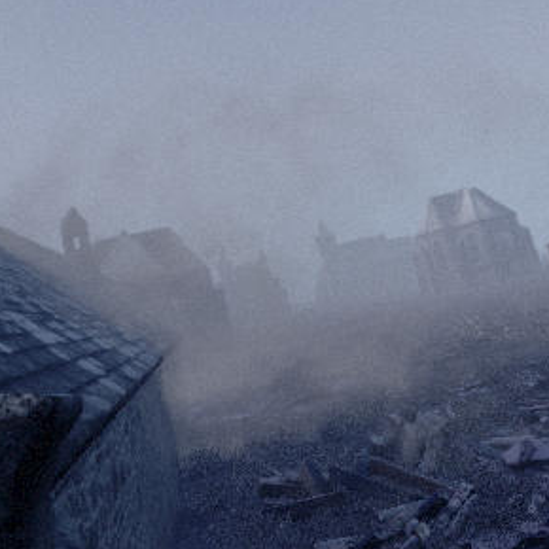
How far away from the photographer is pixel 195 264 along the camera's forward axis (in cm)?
5556

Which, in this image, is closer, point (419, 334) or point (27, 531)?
point (27, 531)

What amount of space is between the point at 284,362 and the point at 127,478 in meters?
29.1

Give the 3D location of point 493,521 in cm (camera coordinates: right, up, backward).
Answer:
(268, -293, -800)

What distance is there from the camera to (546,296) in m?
40.5

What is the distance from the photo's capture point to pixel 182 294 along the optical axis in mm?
53999

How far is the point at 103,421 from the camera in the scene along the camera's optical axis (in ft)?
17.4

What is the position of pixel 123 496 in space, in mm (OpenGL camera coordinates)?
(-1569, -2245, -6849)

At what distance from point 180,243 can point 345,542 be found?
50.0 metres

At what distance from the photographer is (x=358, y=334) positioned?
44362 millimetres

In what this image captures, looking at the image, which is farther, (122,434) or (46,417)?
(122,434)

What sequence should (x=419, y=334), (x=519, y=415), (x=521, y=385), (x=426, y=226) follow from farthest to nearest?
(x=426, y=226) → (x=419, y=334) → (x=521, y=385) → (x=519, y=415)

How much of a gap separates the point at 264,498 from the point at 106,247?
47.8m

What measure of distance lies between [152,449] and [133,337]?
12.1 feet

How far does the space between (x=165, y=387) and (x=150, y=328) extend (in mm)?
4935

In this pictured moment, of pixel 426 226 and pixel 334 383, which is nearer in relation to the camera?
pixel 334 383

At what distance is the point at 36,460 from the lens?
225cm

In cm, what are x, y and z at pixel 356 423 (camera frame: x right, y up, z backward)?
(205, -351, -1580)

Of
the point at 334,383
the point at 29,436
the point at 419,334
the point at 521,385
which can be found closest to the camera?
the point at 29,436

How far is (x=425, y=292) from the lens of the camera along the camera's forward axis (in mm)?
79527

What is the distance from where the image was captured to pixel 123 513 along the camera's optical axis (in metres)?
6.68

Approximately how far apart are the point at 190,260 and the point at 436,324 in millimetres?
25013

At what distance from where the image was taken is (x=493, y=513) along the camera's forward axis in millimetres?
8028
